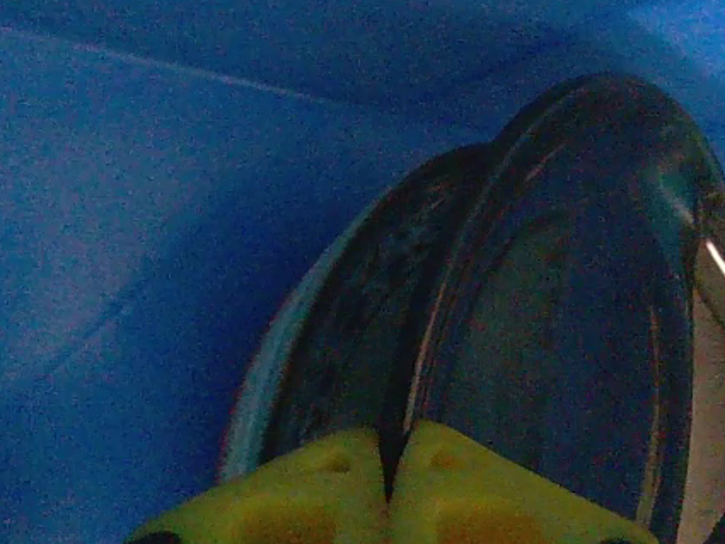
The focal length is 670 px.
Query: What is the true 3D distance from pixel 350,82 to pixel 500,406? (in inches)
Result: 3.2
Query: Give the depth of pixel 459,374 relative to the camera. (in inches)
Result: 5.0
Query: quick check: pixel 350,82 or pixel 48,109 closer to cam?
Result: pixel 48,109
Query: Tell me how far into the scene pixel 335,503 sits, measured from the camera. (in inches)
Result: 2.8
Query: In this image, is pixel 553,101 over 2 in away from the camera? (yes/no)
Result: Yes
